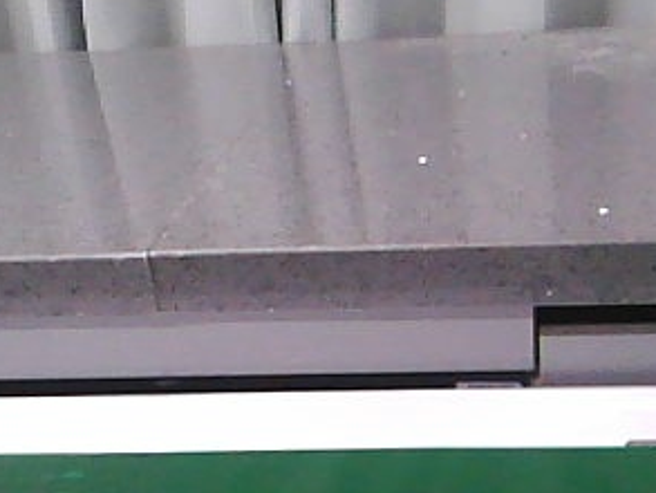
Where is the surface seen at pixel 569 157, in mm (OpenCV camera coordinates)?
(165, -60, 747)

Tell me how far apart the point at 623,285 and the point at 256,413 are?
22.3cm

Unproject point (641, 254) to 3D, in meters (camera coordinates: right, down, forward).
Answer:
(0.172, 0.004, 0.598)

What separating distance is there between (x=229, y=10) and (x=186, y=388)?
25.23 inches

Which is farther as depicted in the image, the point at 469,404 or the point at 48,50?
the point at 48,50

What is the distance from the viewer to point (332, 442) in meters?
0.608

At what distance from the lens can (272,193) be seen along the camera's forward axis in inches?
28.46

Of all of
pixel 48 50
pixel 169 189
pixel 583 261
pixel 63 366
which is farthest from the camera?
pixel 48 50

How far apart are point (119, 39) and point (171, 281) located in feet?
2.276

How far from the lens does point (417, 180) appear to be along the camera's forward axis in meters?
0.725

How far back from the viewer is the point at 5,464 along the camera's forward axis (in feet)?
1.585

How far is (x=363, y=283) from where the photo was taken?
2.055ft

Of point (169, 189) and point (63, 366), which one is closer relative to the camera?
point (63, 366)

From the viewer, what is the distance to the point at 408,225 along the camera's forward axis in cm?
65.0

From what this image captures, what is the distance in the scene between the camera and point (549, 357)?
64.7cm

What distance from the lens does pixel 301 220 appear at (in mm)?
672

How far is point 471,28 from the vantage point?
1.223m

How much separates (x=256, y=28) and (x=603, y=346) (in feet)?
2.284

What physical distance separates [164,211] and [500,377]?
23.5 cm

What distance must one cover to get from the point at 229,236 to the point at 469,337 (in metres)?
0.153

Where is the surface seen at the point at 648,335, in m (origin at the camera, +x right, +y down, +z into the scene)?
(0.186, 0.051, 0.633)

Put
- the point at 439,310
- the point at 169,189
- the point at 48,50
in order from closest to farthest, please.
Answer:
1. the point at 439,310
2. the point at 169,189
3. the point at 48,50
